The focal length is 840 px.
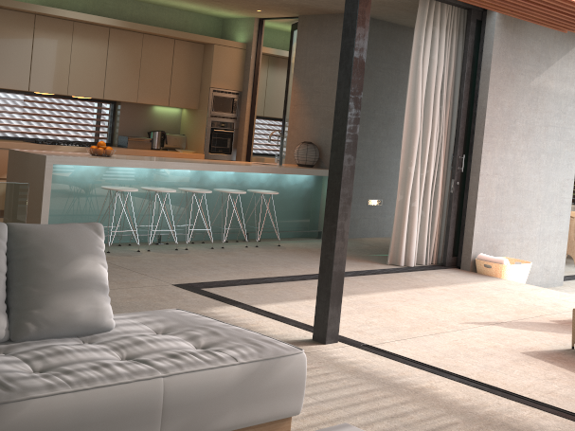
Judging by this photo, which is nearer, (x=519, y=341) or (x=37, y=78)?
(x=519, y=341)

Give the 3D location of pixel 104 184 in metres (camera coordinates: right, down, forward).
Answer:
(-1.90, -0.33, 8.71)

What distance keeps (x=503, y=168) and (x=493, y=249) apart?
950 mm

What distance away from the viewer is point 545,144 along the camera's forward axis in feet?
33.6

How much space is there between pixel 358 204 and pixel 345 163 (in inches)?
232

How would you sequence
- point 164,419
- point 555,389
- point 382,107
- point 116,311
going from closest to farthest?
point 164,419 < point 555,389 < point 116,311 < point 382,107

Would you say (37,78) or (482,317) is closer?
(482,317)

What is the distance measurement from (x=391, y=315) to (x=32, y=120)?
20.4 ft

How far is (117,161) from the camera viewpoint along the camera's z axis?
8.59 metres

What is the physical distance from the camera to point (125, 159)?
8.66 meters

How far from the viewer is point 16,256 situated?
11.7 ft

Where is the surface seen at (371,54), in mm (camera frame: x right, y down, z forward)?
(1125, -2148, 11042)

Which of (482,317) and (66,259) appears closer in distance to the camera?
(66,259)

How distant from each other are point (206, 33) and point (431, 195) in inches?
190

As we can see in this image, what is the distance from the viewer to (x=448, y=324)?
659cm

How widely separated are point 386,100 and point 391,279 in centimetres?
373

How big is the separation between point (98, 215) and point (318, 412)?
5.08m

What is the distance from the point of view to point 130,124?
11725mm

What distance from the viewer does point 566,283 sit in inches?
442

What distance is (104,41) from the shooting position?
10813 mm

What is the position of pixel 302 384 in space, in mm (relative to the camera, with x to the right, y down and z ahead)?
(68, 750, 3799)

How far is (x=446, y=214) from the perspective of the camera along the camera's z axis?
31.6 feet

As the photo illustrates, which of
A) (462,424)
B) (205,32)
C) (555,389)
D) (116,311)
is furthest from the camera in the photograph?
(205,32)
